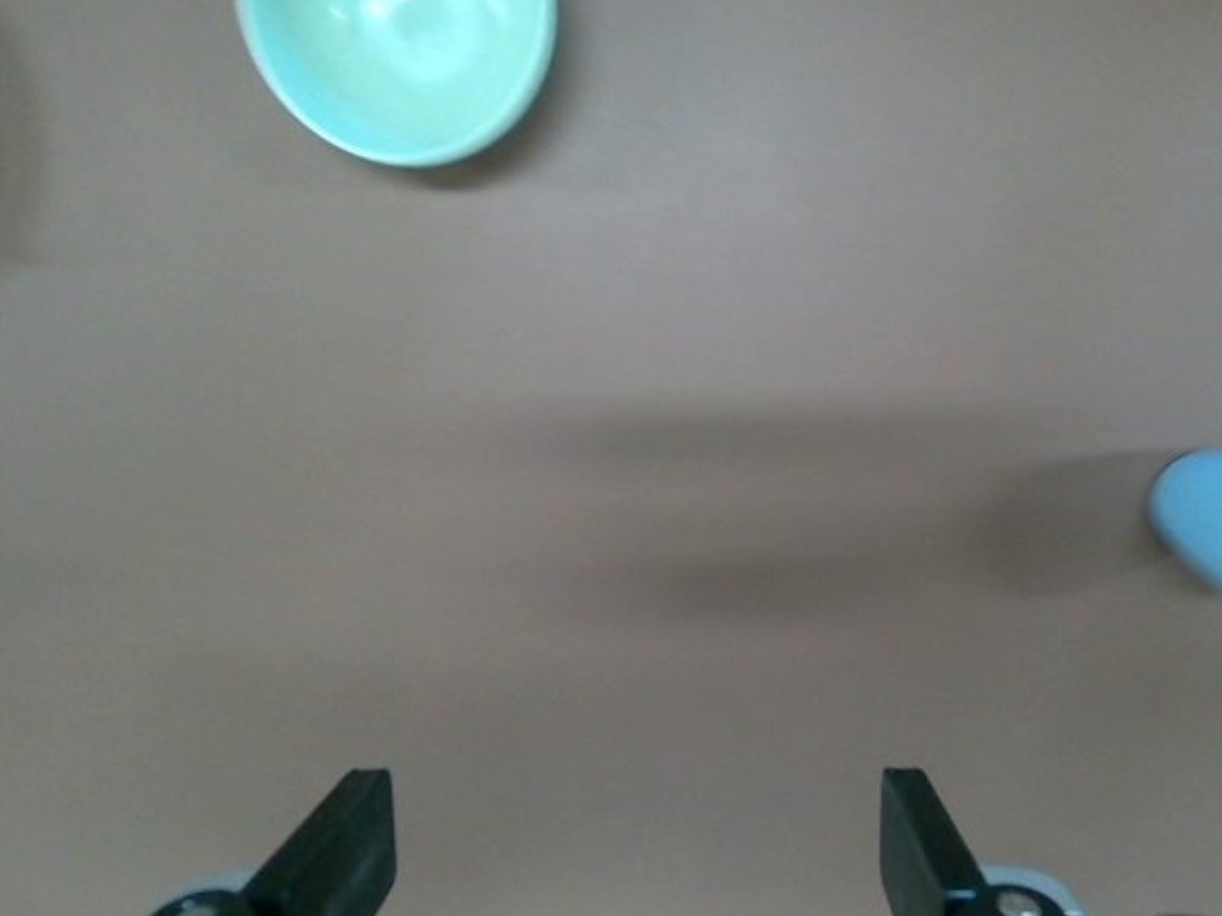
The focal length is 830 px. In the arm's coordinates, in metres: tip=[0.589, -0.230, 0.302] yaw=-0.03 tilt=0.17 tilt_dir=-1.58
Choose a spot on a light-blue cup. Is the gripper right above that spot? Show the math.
Light-blue cup: pixel (1214, 497)
Going straight down, the gripper lands at: (669, 442)
Gap right in the image: about 0.279 m
Gap up in the image: about -0.024 m
Image right, in the arm's axes = (cos(yaw), sin(yaw)) = (cos(-0.03), sin(-0.03)) = (1.000, -0.030)
Image up, in the arm's axes = (-sin(yaw), cos(yaw)) = (0.030, 1.000)
Move = gap right * image right + gap up * image up = 0.279 * (1.000, -0.030) + (-0.024) * (0.030, 1.000) = (0.278, -0.032) m
Target = tip + move = (0.589, -0.230) + (0.278, -0.032) = (0.867, -0.262) m
Length of the move = sqrt(0.278^2 + (-0.032)^2) = 0.280 m
Lined up (within 0.02 m)? 0.280 >= 0.02, so no
